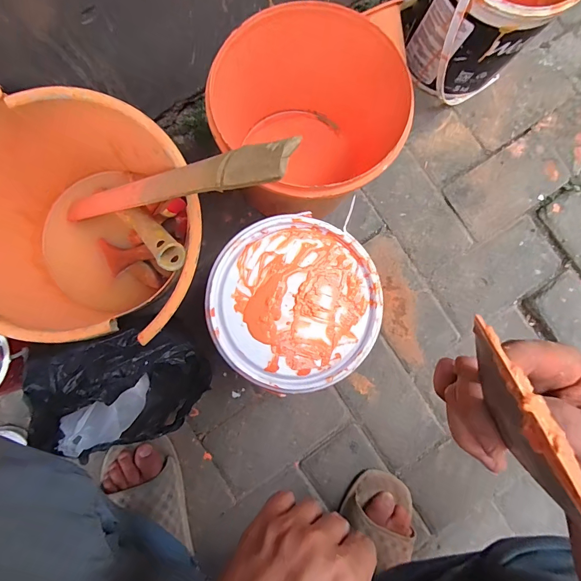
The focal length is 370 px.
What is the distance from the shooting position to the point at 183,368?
0.500 m

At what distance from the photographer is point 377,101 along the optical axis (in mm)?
526

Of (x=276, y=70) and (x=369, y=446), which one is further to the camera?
(x=369, y=446)

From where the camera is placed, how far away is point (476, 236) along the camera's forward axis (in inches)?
23.52

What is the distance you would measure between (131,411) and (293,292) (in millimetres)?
264

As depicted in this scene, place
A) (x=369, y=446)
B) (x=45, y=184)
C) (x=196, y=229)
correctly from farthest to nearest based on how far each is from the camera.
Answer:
(x=369, y=446), (x=45, y=184), (x=196, y=229)

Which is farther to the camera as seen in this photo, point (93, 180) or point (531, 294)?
point (531, 294)

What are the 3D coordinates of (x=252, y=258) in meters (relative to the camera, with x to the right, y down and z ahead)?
(-0.041, -0.034, 0.371)

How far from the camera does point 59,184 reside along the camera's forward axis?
0.443m

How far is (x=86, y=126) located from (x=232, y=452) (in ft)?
1.534

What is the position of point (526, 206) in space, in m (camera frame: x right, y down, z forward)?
(0.380, -0.138, 0.608)

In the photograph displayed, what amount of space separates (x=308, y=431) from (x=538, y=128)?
0.622m

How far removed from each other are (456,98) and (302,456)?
626mm

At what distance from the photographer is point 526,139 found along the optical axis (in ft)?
2.029

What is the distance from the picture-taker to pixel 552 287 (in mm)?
610

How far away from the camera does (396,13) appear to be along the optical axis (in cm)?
49.1

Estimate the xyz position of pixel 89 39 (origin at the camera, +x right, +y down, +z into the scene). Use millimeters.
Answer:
(-200, -249, 334)

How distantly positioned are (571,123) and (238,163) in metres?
0.669

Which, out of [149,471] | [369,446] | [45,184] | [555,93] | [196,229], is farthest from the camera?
[555,93]

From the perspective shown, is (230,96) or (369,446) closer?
(230,96)

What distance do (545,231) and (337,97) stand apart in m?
0.400

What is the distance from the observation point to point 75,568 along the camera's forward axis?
0.807 ft

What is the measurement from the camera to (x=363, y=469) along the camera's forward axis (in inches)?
22.20
